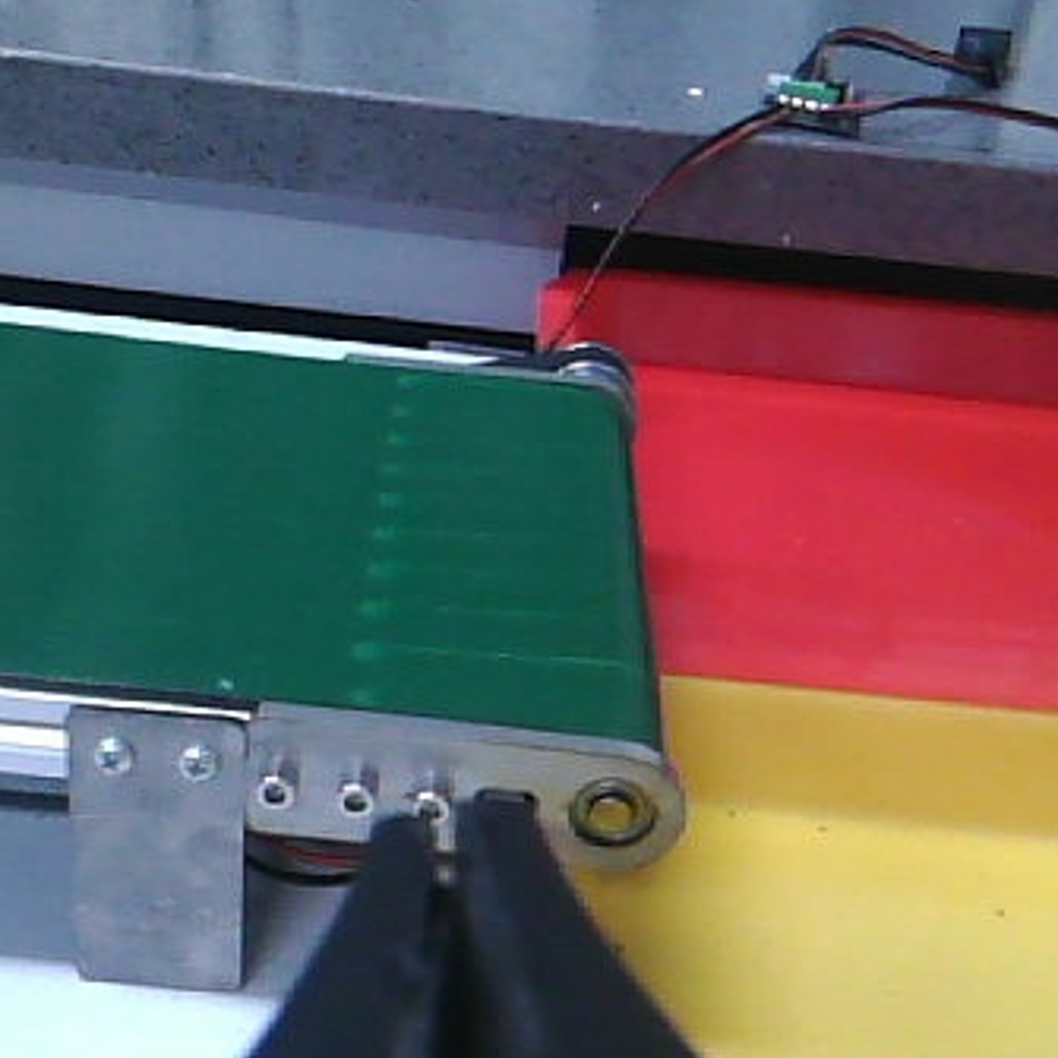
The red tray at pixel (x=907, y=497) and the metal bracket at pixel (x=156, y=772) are 31 centimeters apart.
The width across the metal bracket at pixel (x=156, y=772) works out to 3 centimeters.
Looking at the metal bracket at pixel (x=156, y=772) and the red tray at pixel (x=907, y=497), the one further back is the red tray.
